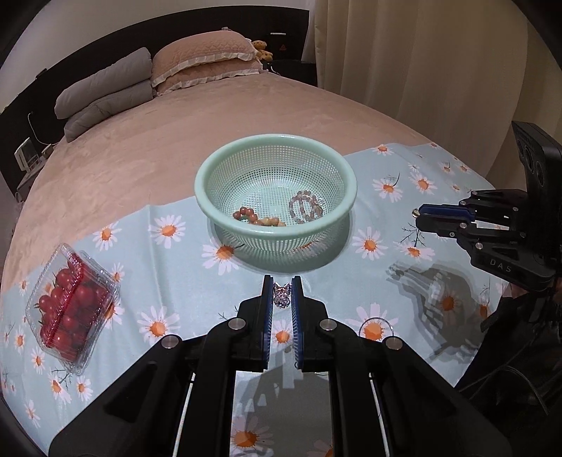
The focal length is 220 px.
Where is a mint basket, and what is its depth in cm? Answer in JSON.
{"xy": [276, 182], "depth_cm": 36.6}
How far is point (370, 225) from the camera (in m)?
0.314
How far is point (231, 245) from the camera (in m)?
0.282
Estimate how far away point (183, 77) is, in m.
0.937
